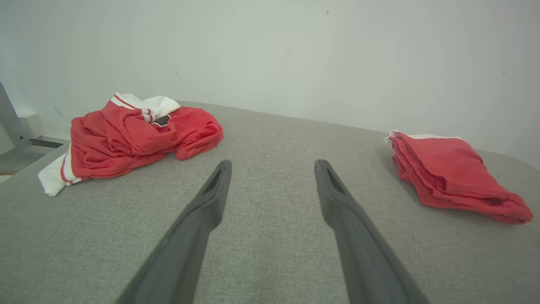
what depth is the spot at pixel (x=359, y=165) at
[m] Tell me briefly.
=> In this image, the depth of the spot at pixel (x=359, y=165) is roughly 0.33 m.
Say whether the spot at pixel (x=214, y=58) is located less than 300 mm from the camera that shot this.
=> No.
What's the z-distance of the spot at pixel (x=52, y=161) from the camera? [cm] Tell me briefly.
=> From the lens, the spot at pixel (x=52, y=161) is about 27 cm away.
